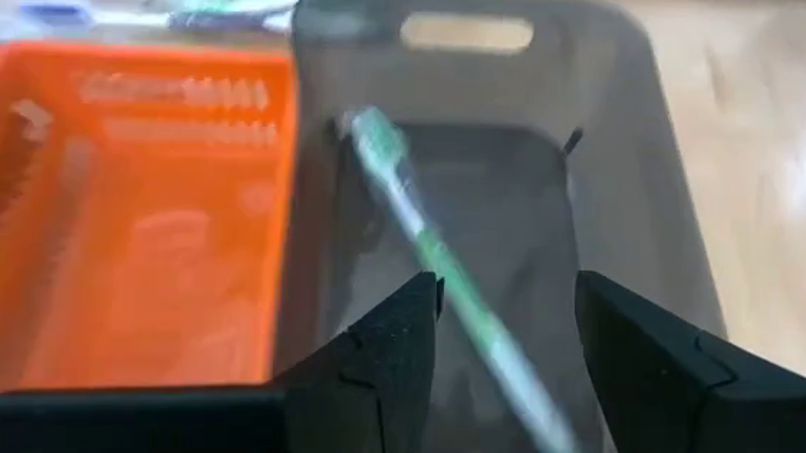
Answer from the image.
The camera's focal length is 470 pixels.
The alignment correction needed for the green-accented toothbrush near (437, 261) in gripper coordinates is 0.021 m to the left and 0.039 m down.
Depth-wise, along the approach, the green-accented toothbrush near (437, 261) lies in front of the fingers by 0.091 m.
